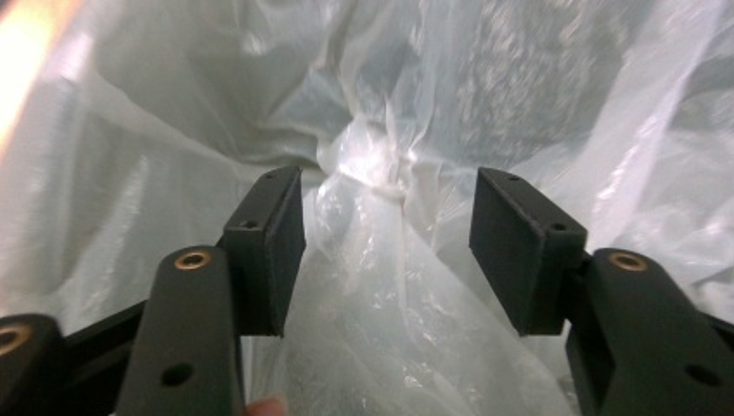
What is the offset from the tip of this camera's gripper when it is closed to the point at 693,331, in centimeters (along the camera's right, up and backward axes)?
(4.5, -2.3, 5.1)

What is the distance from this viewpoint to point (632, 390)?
0.165ft

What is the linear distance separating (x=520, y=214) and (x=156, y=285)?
2.96 inches

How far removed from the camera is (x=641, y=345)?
0.05 m

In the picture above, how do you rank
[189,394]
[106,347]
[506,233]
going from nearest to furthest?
[189,394], [106,347], [506,233]

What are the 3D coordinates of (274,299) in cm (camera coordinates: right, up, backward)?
(-2.0, -1.9, -8.0)

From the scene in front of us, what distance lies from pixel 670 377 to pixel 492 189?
0.06 m

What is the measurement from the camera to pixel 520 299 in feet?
0.28

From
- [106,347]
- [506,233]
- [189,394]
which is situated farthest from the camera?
[506,233]

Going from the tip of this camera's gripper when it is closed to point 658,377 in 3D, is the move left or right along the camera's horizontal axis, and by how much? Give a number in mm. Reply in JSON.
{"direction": "right", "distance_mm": 34}

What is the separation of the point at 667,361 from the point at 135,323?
0.289ft

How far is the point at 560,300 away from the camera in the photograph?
0.08 metres

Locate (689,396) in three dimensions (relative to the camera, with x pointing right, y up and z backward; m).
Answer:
(0.041, -0.024, -0.047)

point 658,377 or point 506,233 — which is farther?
point 506,233

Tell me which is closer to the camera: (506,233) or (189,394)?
(189,394)

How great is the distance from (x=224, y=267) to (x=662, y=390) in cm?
7.1

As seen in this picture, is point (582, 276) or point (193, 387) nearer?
point (193, 387)

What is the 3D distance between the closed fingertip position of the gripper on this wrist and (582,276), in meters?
0.05

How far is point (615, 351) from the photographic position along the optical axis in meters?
0.06

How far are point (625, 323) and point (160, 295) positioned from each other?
0.08 metres

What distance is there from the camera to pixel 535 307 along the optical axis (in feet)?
0.26

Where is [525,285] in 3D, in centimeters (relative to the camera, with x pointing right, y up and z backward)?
(3.5, -1.7, -8.2)

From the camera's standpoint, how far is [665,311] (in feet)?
0.20

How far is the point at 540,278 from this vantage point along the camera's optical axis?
78 millimetres

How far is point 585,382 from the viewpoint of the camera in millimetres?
67

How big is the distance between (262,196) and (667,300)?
8.3 centimetres
